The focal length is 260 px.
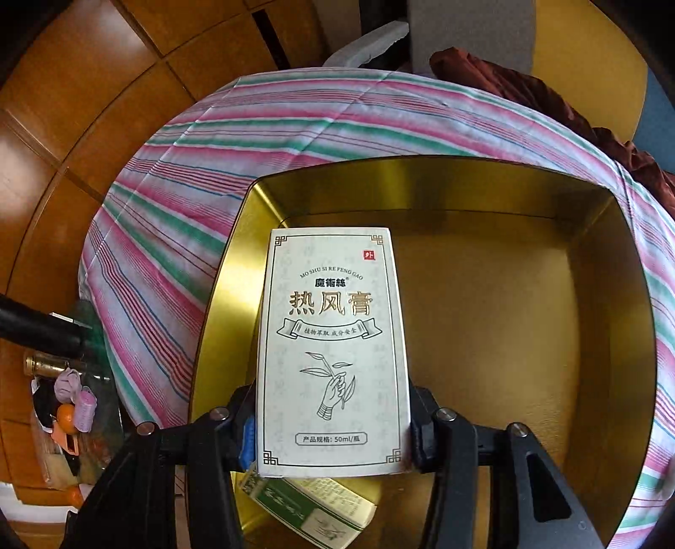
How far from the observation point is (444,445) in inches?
2.48

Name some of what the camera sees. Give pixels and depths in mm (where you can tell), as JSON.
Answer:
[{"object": "held box", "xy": [312, 507], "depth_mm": 101}, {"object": "dark red cloth", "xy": [549, 101]}]

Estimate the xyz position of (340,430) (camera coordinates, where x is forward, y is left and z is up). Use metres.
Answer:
(0.075, -0.003, -0.043)

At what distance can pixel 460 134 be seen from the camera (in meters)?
0.198

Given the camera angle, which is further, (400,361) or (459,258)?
(459,258)

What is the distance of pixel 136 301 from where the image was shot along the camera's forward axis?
0.794ft

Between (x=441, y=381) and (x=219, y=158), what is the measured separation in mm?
353

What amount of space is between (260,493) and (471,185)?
0.761ft

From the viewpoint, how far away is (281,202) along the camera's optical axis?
0.623 feet

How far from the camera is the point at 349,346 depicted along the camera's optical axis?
0.284 feet

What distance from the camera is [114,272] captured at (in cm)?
27.7

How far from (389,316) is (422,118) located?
244mm

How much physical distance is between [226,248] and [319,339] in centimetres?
10.0

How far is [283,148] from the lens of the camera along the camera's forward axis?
0.832 ft

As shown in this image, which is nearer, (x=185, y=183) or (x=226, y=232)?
(x=226, y=232)

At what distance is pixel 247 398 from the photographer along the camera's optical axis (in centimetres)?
8.5

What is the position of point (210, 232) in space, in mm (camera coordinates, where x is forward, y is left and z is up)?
(239, 124, 63)
